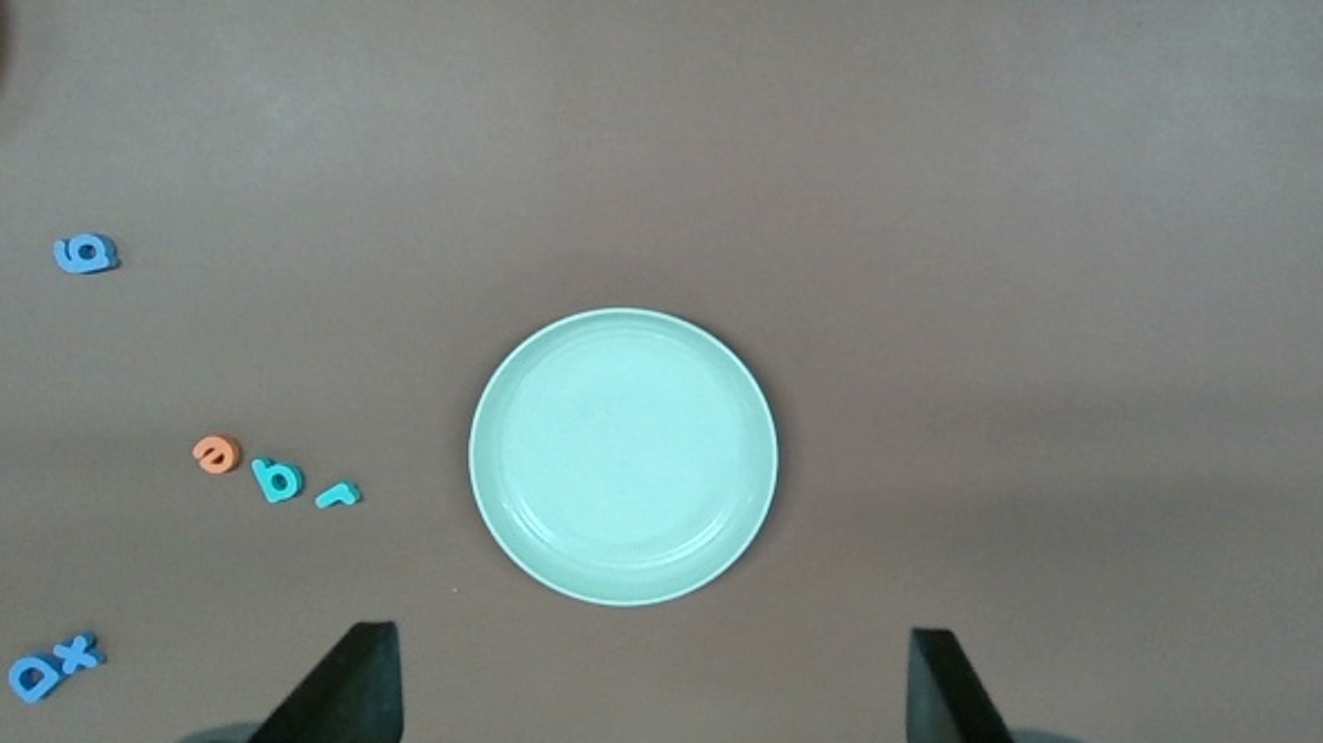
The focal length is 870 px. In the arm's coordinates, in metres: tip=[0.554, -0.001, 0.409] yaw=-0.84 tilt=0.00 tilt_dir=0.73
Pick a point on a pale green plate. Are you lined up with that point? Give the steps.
Pale green plate: at (621, 431)
Going straight down, the gripper lands at: (696, 357)
Error right in the image ~ -0.051 m
Error up in the image ~ -0.050 m
Image right, in the arm's axes = (cos(yaw), sin(yaw)) = (cos(-0.84), sin(-0.84)) = (0.667, -0.745)
Image up, in the arm's axes = (-sin(yaw), cos(yaw)) = (0.745, 0.667)
Move = error right * image right + error up * image up = -0.051 * (0.667, -0.745) + (-0.050) * (0.745, 0.667) = (-0.071, 0.005) m
New position = tip + move = (0.554, -0.001) + (-0.071, 0.005) = (0.483, 0.004) m
Length of the move = sqrt((-0.071)**2 + 0.005**2) = 0.071 m
Lined up (within 0.02 m)? 0.071 >= 0.02, so no
